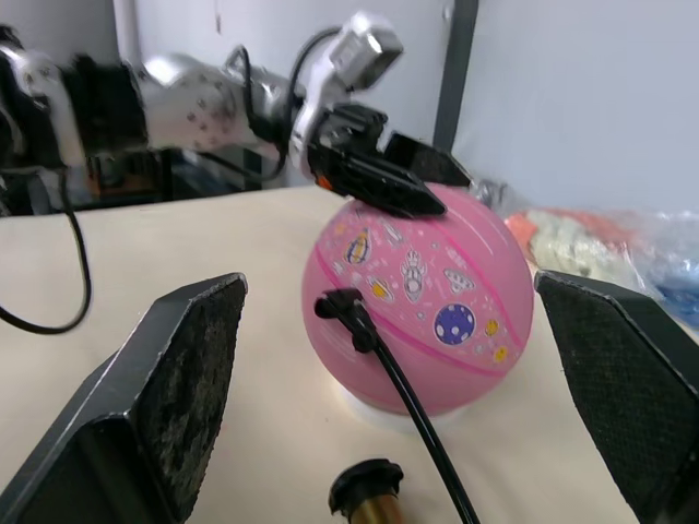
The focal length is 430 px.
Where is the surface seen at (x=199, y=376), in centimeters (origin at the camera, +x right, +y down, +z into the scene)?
(-2.5, 2.0, 7.3)

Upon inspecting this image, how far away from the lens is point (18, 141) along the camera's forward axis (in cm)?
24.7

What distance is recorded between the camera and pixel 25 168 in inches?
10.12

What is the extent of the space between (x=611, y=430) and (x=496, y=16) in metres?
1.007

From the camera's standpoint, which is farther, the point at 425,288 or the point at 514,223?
the point at 514,223

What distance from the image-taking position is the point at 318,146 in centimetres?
28.1

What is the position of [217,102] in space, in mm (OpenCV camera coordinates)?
(-94, -111, 307)

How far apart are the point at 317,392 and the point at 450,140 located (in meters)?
0.835

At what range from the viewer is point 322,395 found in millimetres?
341

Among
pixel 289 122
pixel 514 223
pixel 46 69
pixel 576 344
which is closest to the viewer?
pixel 576 344

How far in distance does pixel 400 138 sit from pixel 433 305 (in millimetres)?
142

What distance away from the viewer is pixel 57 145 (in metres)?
0.260

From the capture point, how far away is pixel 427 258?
0.257 meters

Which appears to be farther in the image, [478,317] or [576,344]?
[478,317]

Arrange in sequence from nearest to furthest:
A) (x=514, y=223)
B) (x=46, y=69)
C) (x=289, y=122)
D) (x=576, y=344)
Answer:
(x=576, y=344) < (x=46, y=69) < (x=289, y=122) < (x=514, y=223)

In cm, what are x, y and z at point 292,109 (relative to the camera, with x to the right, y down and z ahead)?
(-4.1, -10.7, 31.0)

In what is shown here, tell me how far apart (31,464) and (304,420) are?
283mm

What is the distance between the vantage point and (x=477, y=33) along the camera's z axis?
93.2 cm

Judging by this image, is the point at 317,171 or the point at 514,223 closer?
the point at 317,171

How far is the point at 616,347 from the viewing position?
0.236ft

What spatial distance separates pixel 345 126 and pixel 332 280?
103 mm

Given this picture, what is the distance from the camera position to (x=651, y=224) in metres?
0.626

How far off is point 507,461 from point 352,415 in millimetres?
114
